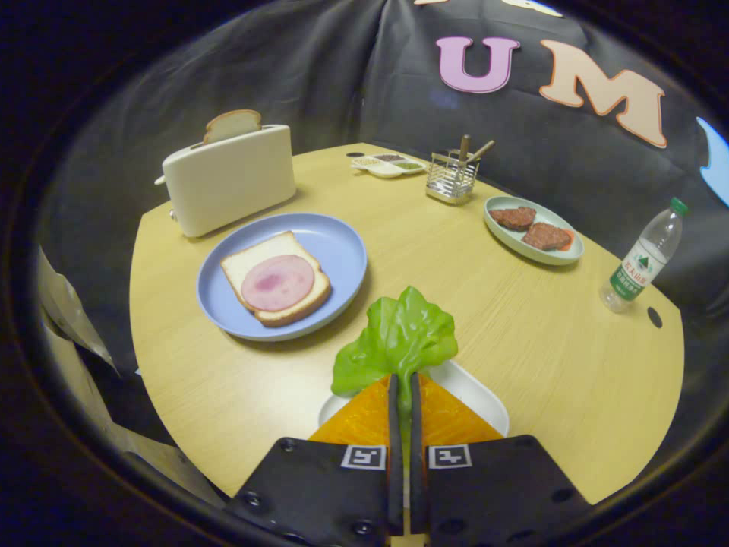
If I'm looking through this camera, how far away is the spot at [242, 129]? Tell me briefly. 11.5in.
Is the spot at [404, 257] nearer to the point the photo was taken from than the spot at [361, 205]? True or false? true
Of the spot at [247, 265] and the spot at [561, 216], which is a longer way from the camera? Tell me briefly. Farther: the spot at [561, 216]
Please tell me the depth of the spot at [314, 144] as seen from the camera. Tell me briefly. Looks like 32.3in.
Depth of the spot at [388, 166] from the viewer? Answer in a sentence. I'd say 21.7in.
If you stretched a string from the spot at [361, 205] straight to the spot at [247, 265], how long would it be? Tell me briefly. Looks like 9.6in.
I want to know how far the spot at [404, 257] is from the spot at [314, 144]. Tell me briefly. Around 30.3in.
